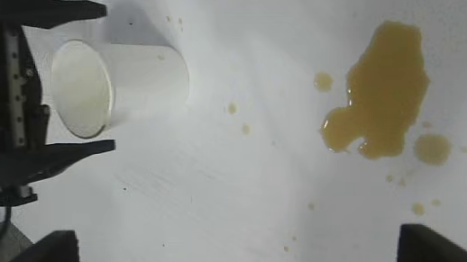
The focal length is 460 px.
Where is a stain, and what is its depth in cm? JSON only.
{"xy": [387, 81], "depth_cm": 25.1}
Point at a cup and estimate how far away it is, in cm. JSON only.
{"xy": [105, 85], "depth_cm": 29.3}
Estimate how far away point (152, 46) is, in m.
0.344
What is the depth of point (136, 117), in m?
0.322
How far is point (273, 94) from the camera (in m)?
0.302
